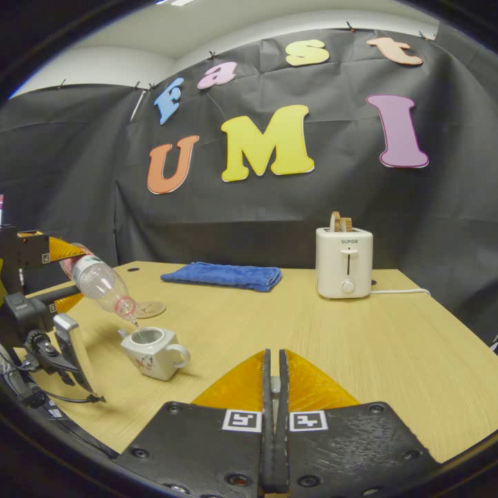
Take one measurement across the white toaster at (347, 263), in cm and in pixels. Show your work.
Actual size: about 12.5 cm
Endpoints: (315, 263), (371, 263)
Size in pixels = 371 - 315 = 56 px
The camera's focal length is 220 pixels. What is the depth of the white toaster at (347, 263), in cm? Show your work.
Depth = focal length * actual size / size in pixels = 220 * 12.5 / 56 = 49.1 cm
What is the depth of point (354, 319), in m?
0.374
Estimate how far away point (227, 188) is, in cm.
78.8
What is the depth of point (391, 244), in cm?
63.3
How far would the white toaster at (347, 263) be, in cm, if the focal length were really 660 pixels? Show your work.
Depth = focal length * actual size / size in pixels = 660 * 12.5 / 56 = 147.3 cm
